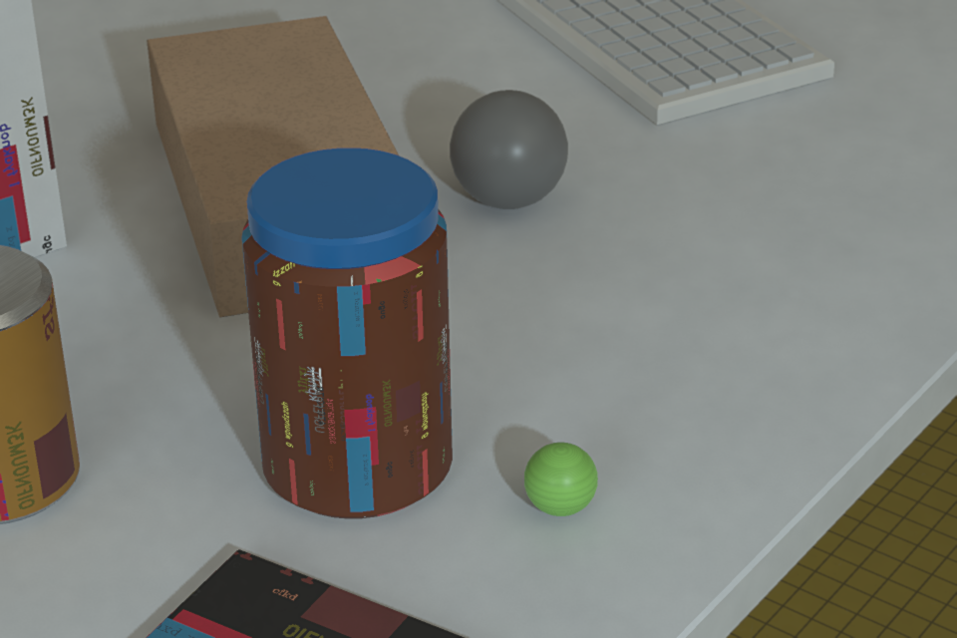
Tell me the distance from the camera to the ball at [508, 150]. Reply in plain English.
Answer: The photo places the ball at [508, 150] at a depth of 44.4 in.
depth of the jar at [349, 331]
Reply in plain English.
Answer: The estimated depth of the jar at [349, 331] from the camera is 34.6 in.
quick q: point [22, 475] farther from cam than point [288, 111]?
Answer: No
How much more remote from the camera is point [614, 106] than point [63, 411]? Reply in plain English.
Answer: How much farther point [614, 106] is than point [63, 411] from the camera: 13.3 in.
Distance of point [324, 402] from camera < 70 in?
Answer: Yes
